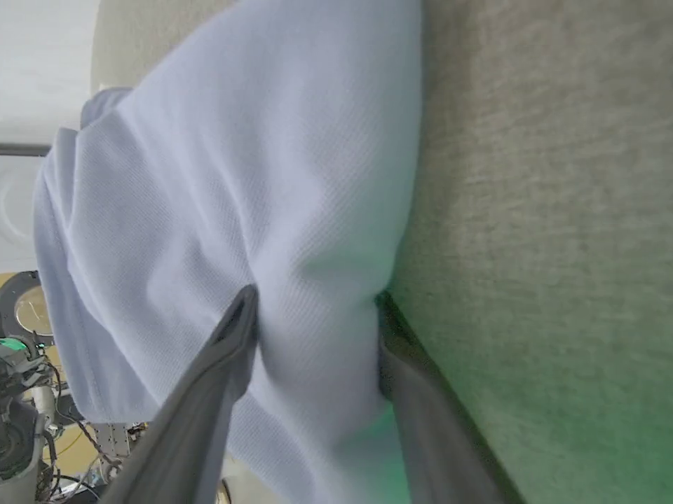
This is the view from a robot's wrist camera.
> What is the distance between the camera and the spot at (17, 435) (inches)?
9.9 in
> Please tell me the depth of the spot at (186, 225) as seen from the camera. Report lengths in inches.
5.5 in
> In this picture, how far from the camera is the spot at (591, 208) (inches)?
2.4 in
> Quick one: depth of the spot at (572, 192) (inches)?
2.4 in
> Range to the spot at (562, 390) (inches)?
2.7 in
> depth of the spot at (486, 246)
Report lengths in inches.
2.9 in
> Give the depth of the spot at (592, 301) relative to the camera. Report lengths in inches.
2.4 in
